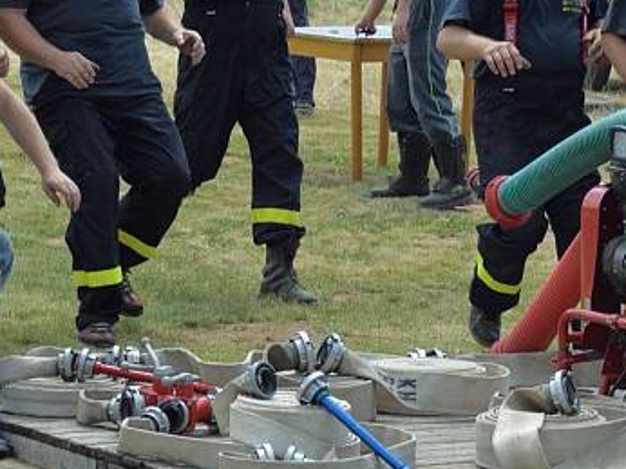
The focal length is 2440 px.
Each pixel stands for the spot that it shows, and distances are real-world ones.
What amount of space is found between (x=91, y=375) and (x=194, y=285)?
319 cm

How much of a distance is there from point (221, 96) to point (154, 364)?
2743mm

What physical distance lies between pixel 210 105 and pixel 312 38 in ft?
13.3

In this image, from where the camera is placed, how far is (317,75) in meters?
20.0

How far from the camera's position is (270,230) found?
1090 cm

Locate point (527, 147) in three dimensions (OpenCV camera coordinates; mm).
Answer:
(808, -327, 9163)

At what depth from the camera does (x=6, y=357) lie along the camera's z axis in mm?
8977

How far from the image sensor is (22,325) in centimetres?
1025

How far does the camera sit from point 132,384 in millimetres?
7901

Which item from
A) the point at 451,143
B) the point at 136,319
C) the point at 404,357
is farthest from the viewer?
the point at 451,143

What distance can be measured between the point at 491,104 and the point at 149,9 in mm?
1569

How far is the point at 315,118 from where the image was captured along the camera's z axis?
1731cm

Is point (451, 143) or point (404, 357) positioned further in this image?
point (451, 143)

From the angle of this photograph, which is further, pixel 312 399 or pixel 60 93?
pixel 60 93

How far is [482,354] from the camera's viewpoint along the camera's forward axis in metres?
8.70

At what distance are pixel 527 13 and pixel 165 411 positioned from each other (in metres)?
2.52

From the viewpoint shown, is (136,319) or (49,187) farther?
(136,319)

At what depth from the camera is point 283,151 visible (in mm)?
10786

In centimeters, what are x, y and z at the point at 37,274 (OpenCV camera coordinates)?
(-129, 19, 1147)

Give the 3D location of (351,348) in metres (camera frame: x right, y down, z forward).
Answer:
(0.16, 0.46, 9.87)

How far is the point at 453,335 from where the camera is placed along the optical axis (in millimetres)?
10385

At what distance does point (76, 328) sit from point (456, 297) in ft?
6.89

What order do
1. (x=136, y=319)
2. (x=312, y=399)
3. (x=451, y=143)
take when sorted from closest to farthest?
1. (x=312, y=399)
2. (x=136, y=319)
3. (x=451, y=143)
